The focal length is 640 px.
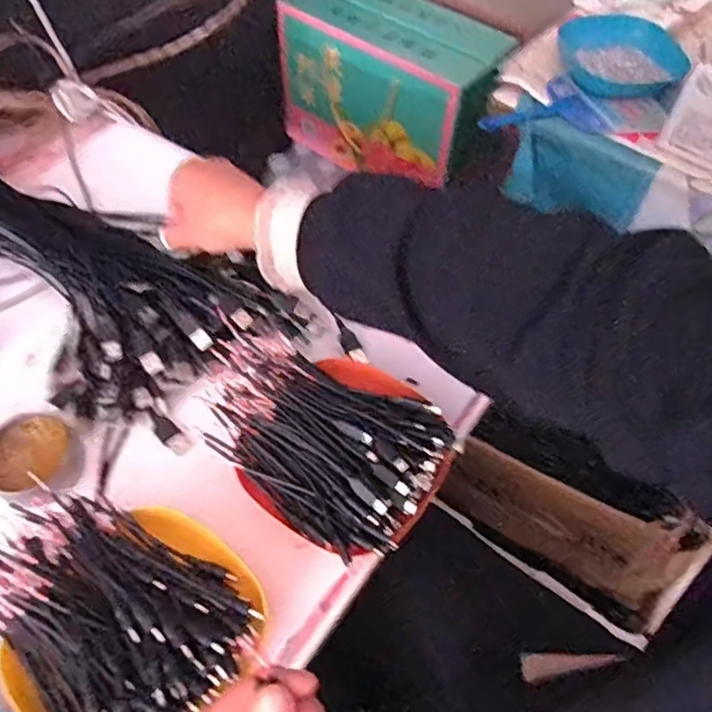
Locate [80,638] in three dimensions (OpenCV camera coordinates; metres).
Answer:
(-0.158, 0.162, 0.373)

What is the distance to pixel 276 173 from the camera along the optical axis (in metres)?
1.103

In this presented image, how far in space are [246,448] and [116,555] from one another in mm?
105

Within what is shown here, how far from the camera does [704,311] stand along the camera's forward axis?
28.1cm

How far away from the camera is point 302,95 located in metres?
1.028

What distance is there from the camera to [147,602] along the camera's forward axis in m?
0.380

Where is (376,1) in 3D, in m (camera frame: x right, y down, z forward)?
(0.031, -0.518, 0.931)

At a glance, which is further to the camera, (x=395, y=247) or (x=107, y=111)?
(x=107, y=111)

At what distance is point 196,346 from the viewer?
502 millimetres

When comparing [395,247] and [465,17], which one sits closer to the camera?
[395,247]

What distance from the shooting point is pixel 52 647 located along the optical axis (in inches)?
14.69

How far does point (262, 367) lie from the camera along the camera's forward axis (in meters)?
0.471

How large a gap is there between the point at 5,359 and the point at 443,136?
62.1 centimetres

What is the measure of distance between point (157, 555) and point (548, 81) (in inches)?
24.47

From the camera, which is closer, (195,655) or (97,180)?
(195,655)

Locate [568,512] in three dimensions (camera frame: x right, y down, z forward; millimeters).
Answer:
(218, 161, 653)

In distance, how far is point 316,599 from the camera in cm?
42.6

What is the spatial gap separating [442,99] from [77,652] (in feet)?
2.462

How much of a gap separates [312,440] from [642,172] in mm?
451

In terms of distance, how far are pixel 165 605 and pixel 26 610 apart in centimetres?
7.9

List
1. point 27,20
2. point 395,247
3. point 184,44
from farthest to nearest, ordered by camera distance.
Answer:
1. point 184,44
2. point 27,20
3. point 395,247

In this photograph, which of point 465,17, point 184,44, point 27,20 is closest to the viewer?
point 27,20

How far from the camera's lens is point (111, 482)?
0.471 metres
